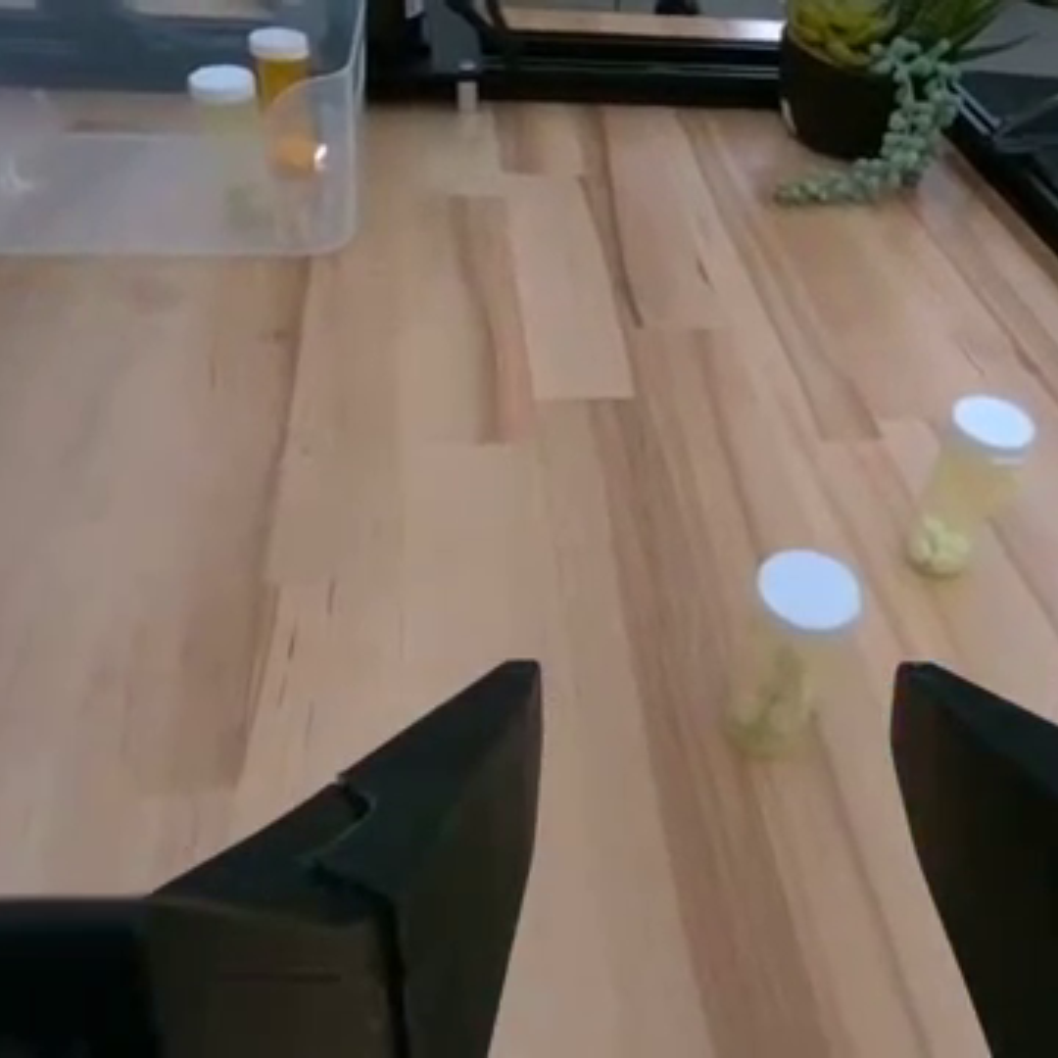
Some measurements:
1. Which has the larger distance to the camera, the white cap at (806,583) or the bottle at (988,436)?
The bottle is more distant.
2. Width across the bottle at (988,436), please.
Best guess: 25 mm.
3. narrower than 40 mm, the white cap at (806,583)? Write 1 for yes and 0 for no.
1
